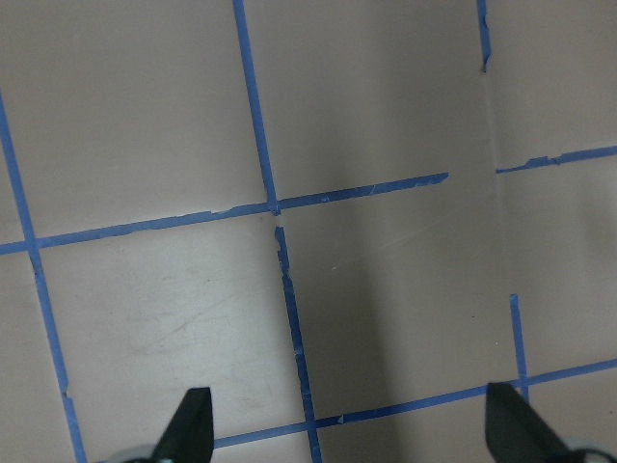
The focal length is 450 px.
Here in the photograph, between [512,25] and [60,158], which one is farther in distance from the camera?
[512,25]

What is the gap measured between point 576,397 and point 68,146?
1.991 ft

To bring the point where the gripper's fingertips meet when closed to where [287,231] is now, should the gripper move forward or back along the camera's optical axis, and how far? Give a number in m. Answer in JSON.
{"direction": "forward", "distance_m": 0.300}

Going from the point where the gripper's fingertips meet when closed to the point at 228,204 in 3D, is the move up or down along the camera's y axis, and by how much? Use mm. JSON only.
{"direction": "up", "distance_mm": 87}

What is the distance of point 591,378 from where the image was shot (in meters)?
0.51

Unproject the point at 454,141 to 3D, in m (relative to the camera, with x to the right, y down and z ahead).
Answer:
(0.150, -0.096, 0.468)

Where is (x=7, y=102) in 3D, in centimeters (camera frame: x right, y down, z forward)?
(-29.0, -12.5, 42.5)

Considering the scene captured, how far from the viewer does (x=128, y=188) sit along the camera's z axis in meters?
0.44

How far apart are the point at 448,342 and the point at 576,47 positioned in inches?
13.48

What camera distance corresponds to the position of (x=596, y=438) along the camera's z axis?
51.5 cm

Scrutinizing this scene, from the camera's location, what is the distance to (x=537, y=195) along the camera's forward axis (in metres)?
0.48

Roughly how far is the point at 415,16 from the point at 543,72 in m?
0.15

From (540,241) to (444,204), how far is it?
116 mm

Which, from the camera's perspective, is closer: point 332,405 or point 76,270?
point 76,270

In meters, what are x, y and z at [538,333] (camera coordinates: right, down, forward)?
(0.253, 0.111, 0.497)

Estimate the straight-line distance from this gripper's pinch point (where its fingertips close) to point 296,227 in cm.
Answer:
30.9

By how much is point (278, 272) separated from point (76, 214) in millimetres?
207

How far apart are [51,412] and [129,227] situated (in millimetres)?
207

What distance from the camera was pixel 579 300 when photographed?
498 millimetres

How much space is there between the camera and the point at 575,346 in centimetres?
50.2

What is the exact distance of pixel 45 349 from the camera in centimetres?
44.9

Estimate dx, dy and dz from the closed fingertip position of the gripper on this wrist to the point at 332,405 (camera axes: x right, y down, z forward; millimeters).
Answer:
(10, 128, 322)

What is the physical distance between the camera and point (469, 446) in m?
0.50

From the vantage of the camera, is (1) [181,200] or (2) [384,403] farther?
(2) [384,403]

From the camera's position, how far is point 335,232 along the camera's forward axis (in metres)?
0.47
